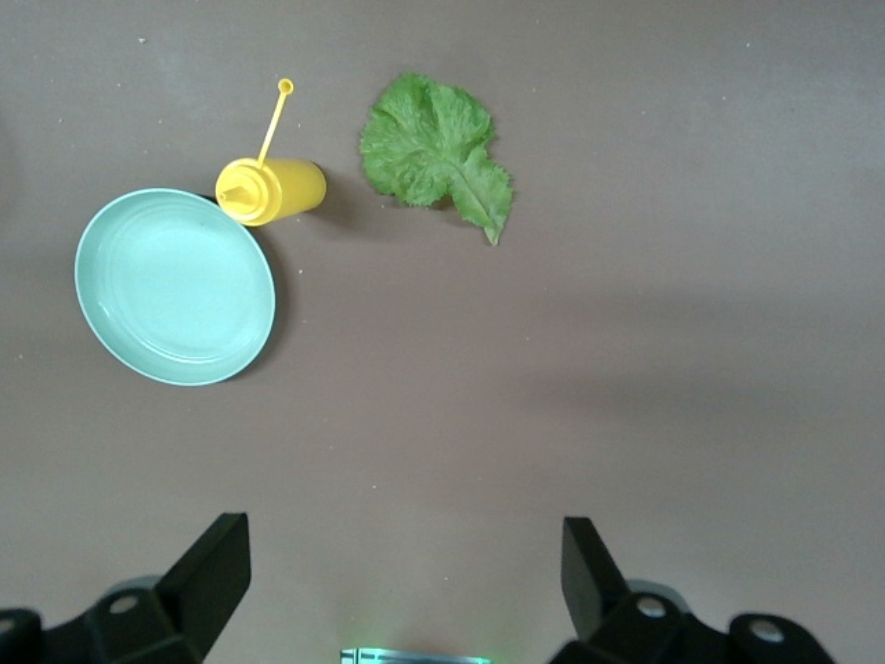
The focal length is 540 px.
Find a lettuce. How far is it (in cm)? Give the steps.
Location: (436, 152)
Opposite edges: (368, 117), (511, 181)
Apparent span = sqrt((511 - 368)^2 + (181 - 117)^2) = 157 px
Real span: about 14.5 cm
Depth = focal length * real span / apparent span = 540 * 14.5 / 157 = 49.9 cm
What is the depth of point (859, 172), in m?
0.498
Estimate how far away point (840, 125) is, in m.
0.487
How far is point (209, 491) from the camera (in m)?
0.622
